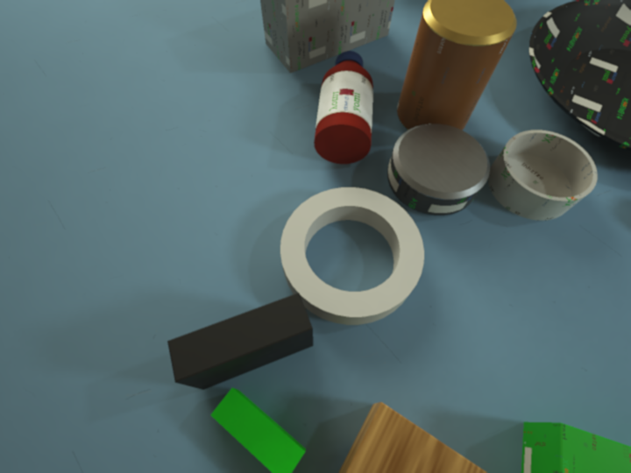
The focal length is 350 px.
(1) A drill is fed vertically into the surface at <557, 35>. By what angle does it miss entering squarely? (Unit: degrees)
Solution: 28 deg.
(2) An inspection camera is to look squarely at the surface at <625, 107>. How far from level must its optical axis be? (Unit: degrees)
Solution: 90 deg.
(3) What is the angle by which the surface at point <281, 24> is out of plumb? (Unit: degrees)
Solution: 0 deg.
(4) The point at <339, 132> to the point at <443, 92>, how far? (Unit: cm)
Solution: 10 cm.
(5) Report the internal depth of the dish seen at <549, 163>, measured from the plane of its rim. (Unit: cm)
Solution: 3 cm.
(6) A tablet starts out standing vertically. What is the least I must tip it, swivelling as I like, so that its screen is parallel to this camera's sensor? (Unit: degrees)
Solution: 63 deg.
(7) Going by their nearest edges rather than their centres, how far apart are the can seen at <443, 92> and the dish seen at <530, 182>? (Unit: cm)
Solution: 5 cm.
